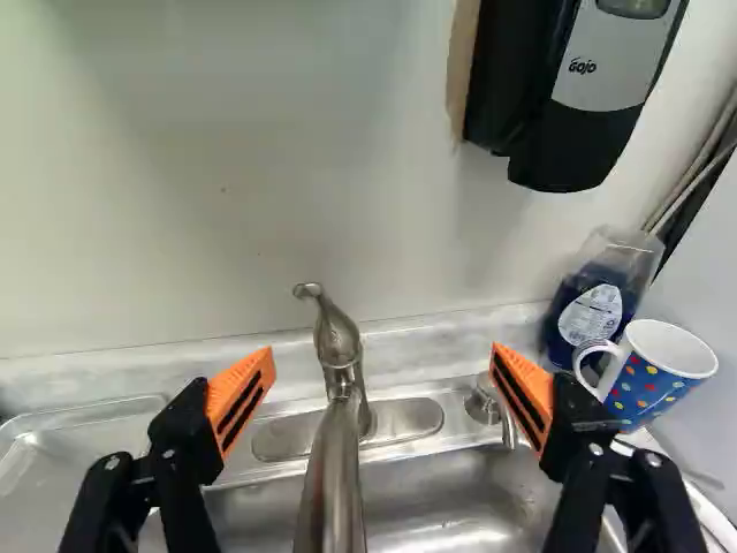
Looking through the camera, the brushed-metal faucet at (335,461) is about 16.5 cm away.
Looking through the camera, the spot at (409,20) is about 22.2 cm away.
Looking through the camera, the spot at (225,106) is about 23.7 cm away.
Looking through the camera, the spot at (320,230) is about 32.0 cm away.
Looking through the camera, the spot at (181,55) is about 21.2 cm away.
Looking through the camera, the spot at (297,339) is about 39.6 cm away.
